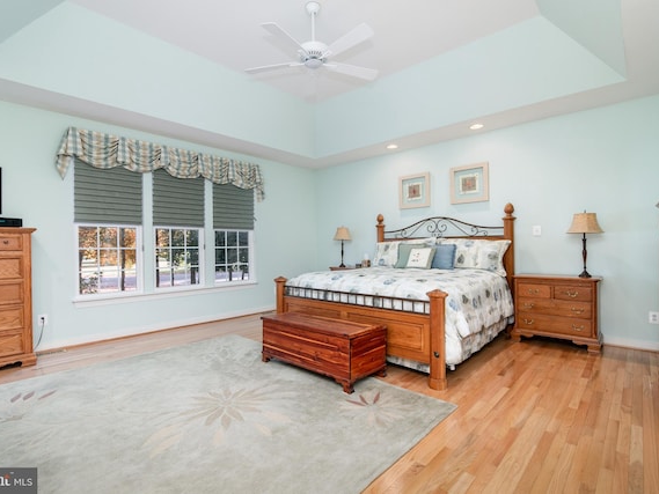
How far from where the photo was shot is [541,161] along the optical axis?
13.8 feet

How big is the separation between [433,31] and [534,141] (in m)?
1.79

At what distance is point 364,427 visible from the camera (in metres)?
2.10

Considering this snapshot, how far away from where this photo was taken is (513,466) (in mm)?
1737

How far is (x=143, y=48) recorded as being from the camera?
3749 mm

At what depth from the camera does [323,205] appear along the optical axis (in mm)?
6624

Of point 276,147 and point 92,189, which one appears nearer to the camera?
point 92,189

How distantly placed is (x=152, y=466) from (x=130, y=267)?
10.9 feet

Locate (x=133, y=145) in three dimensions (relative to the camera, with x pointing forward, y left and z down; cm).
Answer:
(432, 244, -127)

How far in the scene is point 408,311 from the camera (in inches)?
113

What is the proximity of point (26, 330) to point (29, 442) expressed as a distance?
5.90ft

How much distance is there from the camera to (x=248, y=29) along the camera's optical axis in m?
3.63

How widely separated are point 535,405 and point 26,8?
16.7 feet

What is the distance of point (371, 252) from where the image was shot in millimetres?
5859

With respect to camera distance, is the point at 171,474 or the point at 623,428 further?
the point at 623,428

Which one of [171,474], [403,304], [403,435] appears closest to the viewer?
[171,474]

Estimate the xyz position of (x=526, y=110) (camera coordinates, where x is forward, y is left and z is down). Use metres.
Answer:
(3.91, -2.20, -1.53)

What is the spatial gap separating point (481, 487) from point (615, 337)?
10.5ft

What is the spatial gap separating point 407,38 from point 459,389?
11.7 ft

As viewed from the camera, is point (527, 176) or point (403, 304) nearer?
point (403, 304)

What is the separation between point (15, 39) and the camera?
121 inches

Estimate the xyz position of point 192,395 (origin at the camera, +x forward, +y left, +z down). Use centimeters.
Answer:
(260, 102, 111)

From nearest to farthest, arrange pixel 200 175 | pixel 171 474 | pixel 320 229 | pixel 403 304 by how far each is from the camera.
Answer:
pixel 171 474, pixel 403 304, pixel 200 175, pixel 320 229
